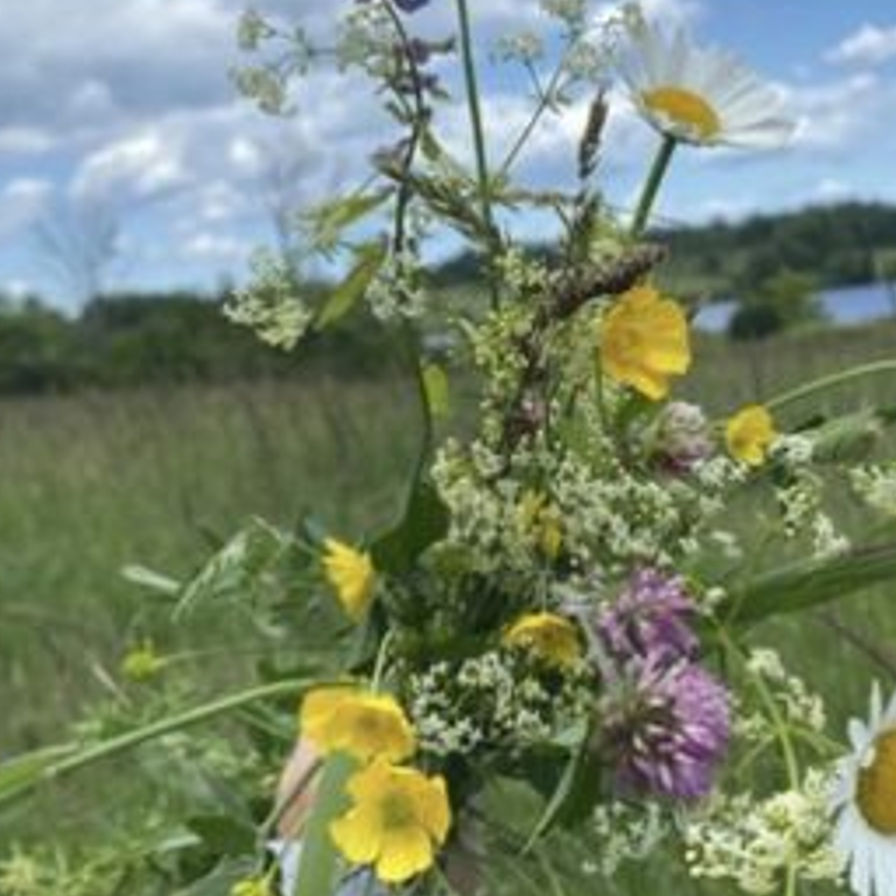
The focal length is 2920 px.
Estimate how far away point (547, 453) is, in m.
0.610
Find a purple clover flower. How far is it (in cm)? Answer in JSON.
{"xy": [666, 729], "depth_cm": 58.1}
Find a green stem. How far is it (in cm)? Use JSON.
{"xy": [26, 782], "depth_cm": 60.7}
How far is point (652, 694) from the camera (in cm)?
58.1
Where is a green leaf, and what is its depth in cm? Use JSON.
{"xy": [841, 579], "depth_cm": 65.2}
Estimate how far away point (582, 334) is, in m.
0.603
